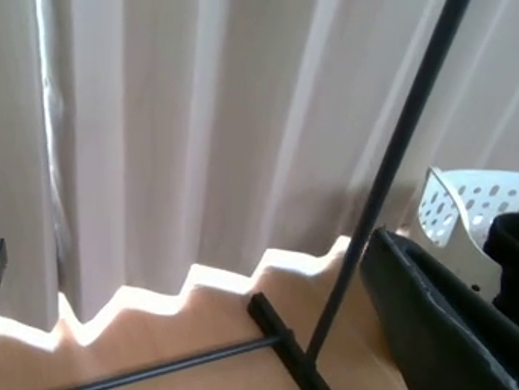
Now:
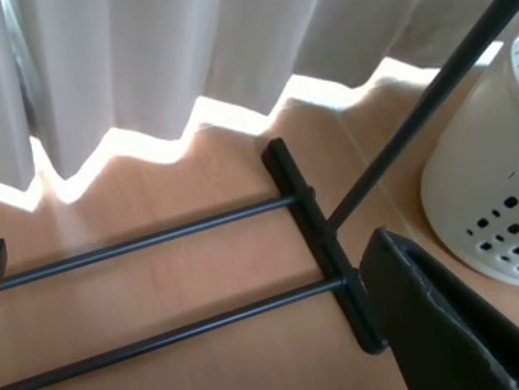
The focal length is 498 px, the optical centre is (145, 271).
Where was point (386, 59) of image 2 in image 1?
[341, 237]
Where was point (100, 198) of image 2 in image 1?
[112, 340]
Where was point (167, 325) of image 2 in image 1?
out of view
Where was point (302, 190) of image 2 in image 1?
[283, 331]
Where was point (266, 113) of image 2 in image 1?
[249, 275]
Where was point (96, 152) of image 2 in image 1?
[109, 304]
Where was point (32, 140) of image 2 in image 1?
[59, 292]
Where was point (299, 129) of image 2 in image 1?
[278, 289]
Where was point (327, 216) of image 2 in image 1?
[305, 349]
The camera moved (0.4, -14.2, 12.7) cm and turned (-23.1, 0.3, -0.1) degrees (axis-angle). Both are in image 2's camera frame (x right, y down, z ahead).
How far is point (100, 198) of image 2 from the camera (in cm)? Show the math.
Match in image 1: (112, 340)
Lens distortion: small
With the camera's turn undone = (112, 340) rotated by (23.1, -0.3, 0.1) degrees = (108, 136)
Disparity in y = 136 − 198 = -62 px
Pixels from centre = 136 − 271 = -135 px
Depth = (focal length × move down − pixels from centre × move ahead) ÷ disparity = (498 × (-14.2) − (-135) × 12.7) ÷ (-62) = (-7071.6 − (-1714.5)) ÷ (-62) = -5357.1 ÷ (-62) = 86.4 cm
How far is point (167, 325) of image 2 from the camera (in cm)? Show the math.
Match in image 1: out of view, so can't triangulate
Estimated depth ≈ 77.6 cm
